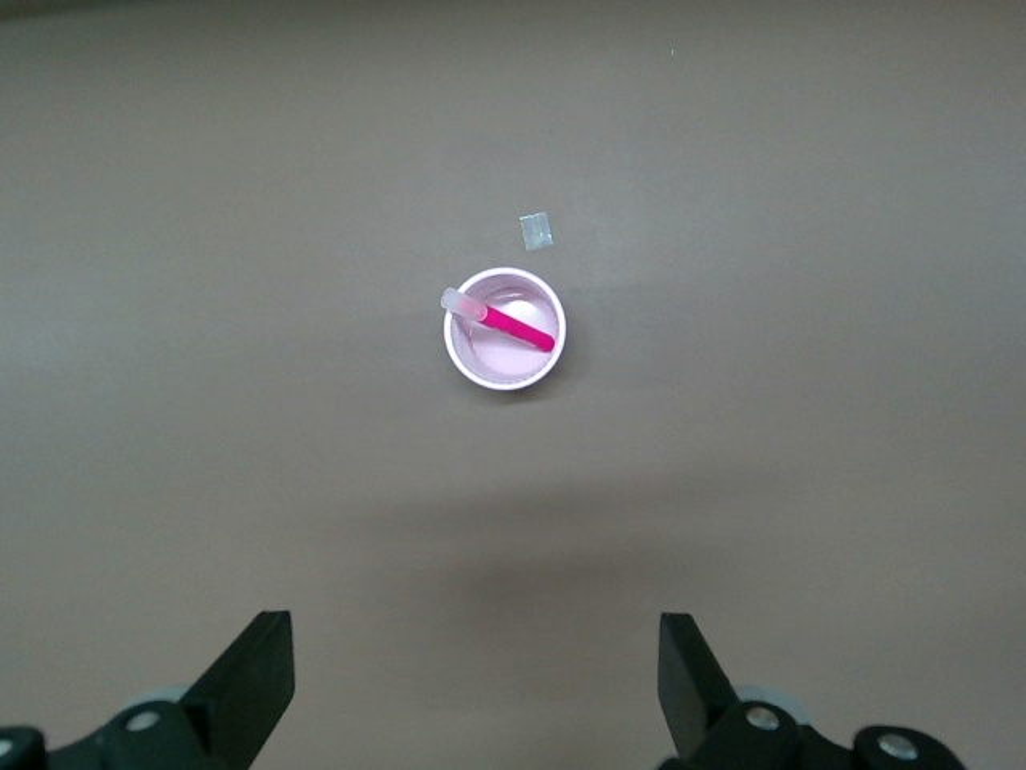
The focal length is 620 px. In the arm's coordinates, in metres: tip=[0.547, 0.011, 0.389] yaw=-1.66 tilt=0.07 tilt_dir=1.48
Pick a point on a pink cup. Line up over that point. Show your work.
Pink cup: at (483, 374)
Spot straight below the gripper: (535, 423)
Offset right in the image ≈ -0.039 m
Offset up in the image ≈ 0.048 m
Image right, in the arm's axes = (cos(yaw), sin(yaw)) = (cos(-1.66), sin(-1.66)) = (-0.089, -0.996)
Image up, in the arm's axes = (-sin(yaw), cos(yaw)) = (0.996, -0.089)
Move = offset right × image right + offset up × image up = -0.039 × (-0.089, -0.996) + 0.048 × (0.996, -0.089) = (0.051, 0.035) m
Goal = tip + move = (0.547, 0.011) + (0.051, 0.035) = (0.598, 0.046) m
Length of the move = √(0.051² + 0.035²) = 0.062 m
Lined up before the move (within 0.02 m)? 0.062 ≥ 0.02, so no
